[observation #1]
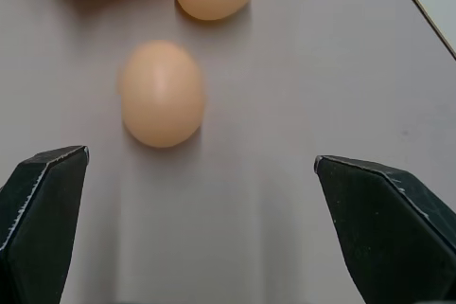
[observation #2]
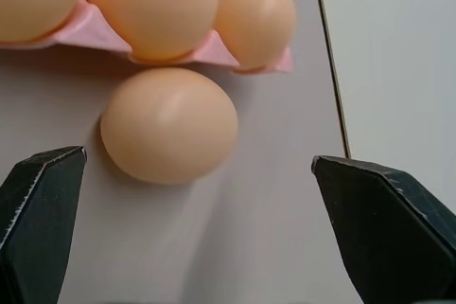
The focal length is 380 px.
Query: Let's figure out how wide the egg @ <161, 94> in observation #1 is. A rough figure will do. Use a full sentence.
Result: A grasp on the egg @ <161, 94> in observation #1 requires a jaw opening of about 36mm.
